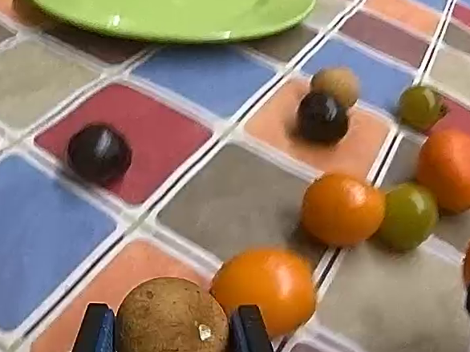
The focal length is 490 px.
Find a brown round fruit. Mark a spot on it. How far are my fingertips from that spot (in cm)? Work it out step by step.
Where the fingertips would meet: pixel (171, 322), depth ≈ 13.1 cm
Brown round fruit: pixel (172, 332), depth ≈ 10.7 cm
Forward = object depth - fingertip depth = 10.7 - 13.1 = -2.4 cm
Right of the fingertips ≈ 0.0 cm
Down from the fingertips ≈ -0.4 cm
Straight-line distance = sqrt(forward^2 + right^2 + down^2) = sqrt((-2.4)^2 + 0.0^2 + (-0.4)^2) = 2.4 cm
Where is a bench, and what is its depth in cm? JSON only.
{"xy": [9, 226], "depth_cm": 20.0}
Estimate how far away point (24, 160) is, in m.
0.227
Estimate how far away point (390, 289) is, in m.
0.192
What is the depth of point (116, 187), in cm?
22.0
